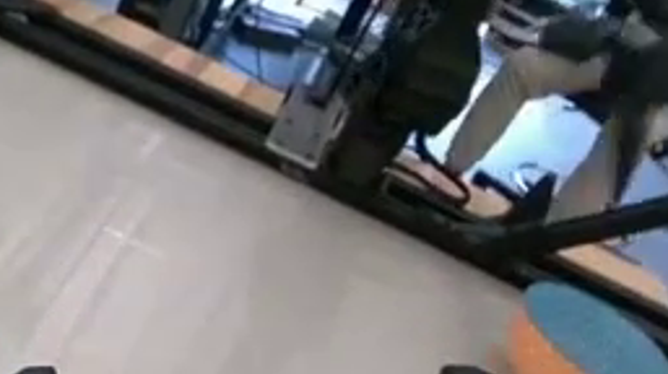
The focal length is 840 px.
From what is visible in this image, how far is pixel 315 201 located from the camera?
30.03 inches

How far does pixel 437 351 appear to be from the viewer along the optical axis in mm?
646

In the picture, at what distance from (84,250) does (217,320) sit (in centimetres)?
10.0

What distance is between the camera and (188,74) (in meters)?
0.815

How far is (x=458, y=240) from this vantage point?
78.4 centimetres

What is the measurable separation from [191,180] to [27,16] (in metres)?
0.243

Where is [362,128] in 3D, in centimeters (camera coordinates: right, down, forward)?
(2.1, -4.9, 76.0)

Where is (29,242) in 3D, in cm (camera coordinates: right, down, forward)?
(-19.7, 3.6, 52.2)

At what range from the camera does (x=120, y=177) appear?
640 millimetres

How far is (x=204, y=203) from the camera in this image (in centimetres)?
66.7

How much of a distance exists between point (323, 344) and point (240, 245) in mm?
107

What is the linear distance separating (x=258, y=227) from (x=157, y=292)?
0.147m

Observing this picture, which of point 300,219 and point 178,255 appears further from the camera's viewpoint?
point 300,219

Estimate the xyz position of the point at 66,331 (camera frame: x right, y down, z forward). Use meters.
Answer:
(-0.156, 0.084, 0.470)

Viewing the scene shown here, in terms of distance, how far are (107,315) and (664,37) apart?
0.342 meters

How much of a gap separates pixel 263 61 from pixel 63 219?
2368 mm

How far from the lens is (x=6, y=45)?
738mm

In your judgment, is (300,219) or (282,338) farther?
(300,219)

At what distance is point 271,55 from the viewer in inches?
115.12

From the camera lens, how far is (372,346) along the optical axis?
61.1 centimetres
